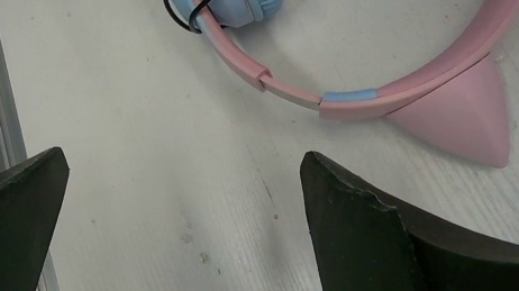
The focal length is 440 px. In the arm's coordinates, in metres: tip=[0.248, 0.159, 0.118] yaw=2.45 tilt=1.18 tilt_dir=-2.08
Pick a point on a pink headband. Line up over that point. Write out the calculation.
Pink headband: at (449, 103)
Where the gripper would land: (265, 187)
Offset right in the picture ≈ 0.091 m
Offset up in the picture ≈ 0.030 m
Picture right, in the arm's axes = (cos(yaw), sin(yaw)) = (cos(2.45), sin(2.45)) = (-0.770, 0.638)
Picture up, in the arm's axes = (-sin(yaw), cos(yaw)) = (-0.638, -0.770)
Move = offset right * picture right + offset up * picture up = 0.091 * (-0.770, 0.638) + 0.030 * (-0.638, -0.770) = (-0.089, 0.035) m
New position = tip + move = (0.248, 0.159) + (-0.089, 0.035) = (0.159, 0.194) m
Length of the move = sqrt((-0.089)^2 + 0.035^2) = 0.096 m
Lined up to begin with (within 0.02 m)? 0.096 >= 0.02, so no
